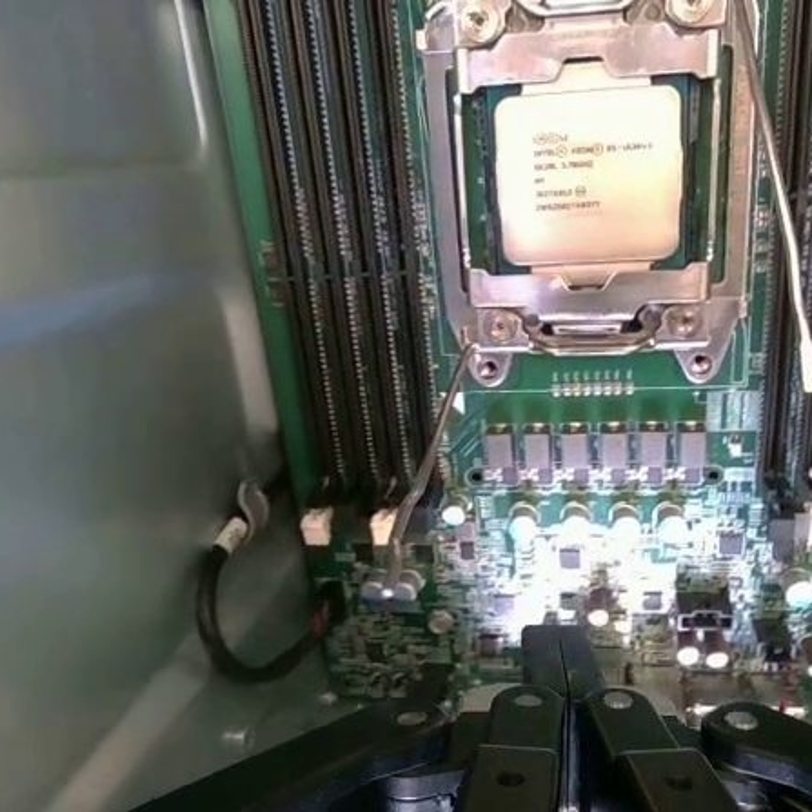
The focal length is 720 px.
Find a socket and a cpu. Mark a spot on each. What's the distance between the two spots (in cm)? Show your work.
Socket: at (594, 300), depth ≈ 17.6 cm
Cpu: at (587, 175), depth ≈ 16.6 cm
Gap across the image ≈ 2.7 cm
Depth gap = 17.6 − 16.6 = 1.0 cm
Straight-line distance = √(gap across the image² + depth gap²) = √(2.7² + 1.0²) = 2.9 cm
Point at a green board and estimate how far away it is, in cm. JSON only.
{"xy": [649, 475], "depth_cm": 19.9}
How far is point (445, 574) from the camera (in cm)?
22.1
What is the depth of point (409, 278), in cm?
18.4
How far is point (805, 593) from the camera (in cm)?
19.8
